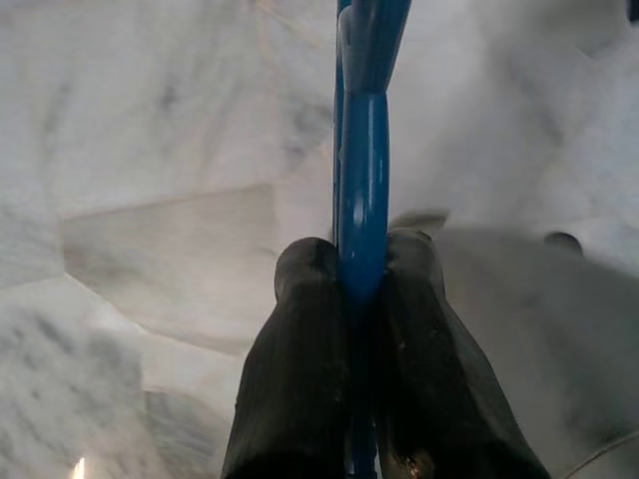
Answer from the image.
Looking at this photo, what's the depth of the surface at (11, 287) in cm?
62.4
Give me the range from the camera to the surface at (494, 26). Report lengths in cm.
58.1
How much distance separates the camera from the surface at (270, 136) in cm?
60.0
